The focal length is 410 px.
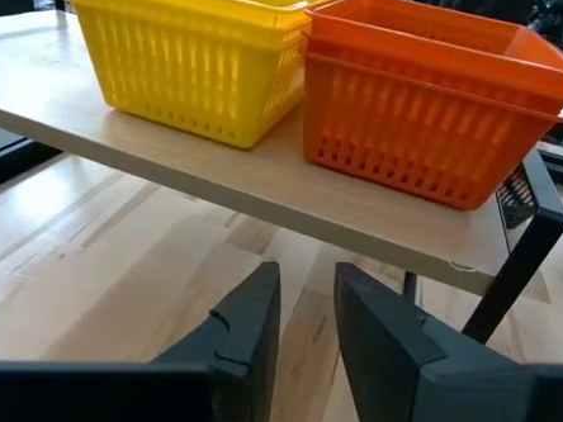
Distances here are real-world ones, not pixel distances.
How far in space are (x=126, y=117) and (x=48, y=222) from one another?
192 millimetres

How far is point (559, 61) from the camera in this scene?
182 millimetres

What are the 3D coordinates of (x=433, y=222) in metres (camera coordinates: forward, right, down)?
(0.193, 0.071, 0.005)

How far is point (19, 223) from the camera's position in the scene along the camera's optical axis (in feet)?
1.169

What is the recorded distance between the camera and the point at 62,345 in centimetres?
27.0

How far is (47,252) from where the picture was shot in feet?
1.097

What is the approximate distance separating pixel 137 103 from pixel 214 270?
0.564ft

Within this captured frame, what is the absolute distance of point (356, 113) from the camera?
0.620 ft

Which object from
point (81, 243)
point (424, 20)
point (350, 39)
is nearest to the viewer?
point (350, 39)

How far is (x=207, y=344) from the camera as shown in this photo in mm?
63

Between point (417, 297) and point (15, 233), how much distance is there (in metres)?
0.355

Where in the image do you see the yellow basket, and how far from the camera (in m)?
[198,56], 0.190 m

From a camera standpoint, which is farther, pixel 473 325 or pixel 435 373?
pixel 473 325

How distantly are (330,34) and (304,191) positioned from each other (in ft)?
0.230

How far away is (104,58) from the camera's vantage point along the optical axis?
211 millimetres

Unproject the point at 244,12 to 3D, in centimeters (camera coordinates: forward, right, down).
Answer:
(17.0, -1.6, -8.3)

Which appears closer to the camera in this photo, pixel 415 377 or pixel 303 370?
pixel 415 377

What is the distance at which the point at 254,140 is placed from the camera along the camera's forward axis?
21.6 cm
